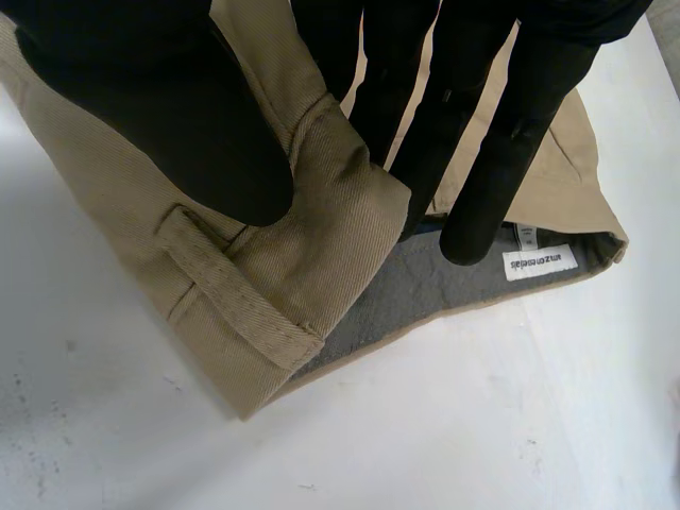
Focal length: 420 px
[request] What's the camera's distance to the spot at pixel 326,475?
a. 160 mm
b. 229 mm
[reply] a
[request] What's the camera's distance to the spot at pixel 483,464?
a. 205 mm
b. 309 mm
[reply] a
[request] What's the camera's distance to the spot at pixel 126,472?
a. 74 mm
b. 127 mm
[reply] b
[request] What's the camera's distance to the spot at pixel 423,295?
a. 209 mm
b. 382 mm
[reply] a
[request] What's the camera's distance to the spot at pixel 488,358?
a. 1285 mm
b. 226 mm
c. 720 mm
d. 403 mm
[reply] b
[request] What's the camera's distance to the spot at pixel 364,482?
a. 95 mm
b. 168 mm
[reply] b
